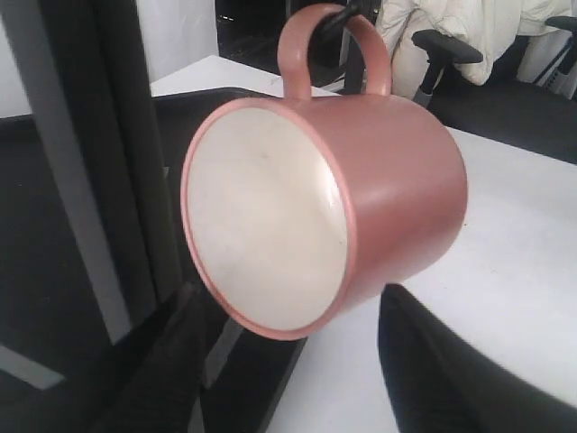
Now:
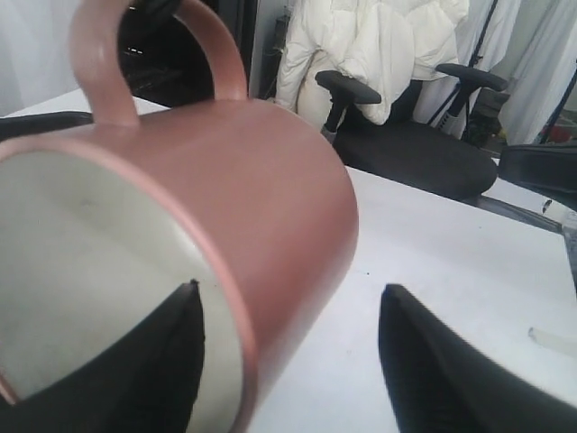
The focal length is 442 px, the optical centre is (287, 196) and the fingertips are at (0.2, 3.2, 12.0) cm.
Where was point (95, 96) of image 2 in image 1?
[288, 79]
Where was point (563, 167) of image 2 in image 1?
out of view
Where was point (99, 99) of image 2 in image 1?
[291, 81]
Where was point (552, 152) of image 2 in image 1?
out of view
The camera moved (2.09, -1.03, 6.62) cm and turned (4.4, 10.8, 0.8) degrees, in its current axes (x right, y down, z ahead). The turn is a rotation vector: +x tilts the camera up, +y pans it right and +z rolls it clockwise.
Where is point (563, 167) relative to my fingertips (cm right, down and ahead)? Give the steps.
In image 1: out of view, so can't triangulate
Depth by eye ≈ 28.9 cm
Right of the camera ≈ 17.7 cm
Down from the camera ≈ -1.9 cm
Offset = (right, down, depth) - fingertips = (17.7, -1.9, 28.9) - (0.2, 3.2, 12.0) = (17.5, -5.1, 16.9) cm
Between the fingers? no
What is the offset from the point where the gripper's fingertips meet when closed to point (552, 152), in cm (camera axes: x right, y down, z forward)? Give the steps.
In image 1: out of view, so can't triangulate
Depth by eye ≈ 29.1 cm
Right of the camera ≈ 17.2 cm
Down from the camera ≈ -2.9 cm
Offset = (right, down, depth) - fingertips = (17.2, -2.9, 29.1) - (0.2, 3.2, 12.0) = (17.0, -6.1, 17.1) cm
Between the fingers? no
